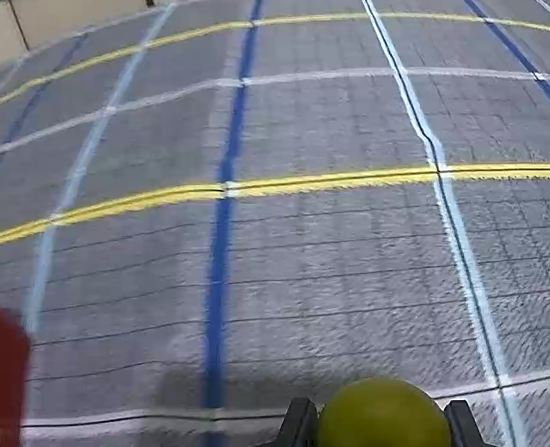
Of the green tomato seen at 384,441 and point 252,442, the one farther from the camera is point 252,442.
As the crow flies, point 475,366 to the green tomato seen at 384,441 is 69 millimeters.
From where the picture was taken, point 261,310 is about 162 millimeters away.
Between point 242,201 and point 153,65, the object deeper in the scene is point 153,65.
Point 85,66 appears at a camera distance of 363 millimeters.
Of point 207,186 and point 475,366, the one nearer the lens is point 475,366.
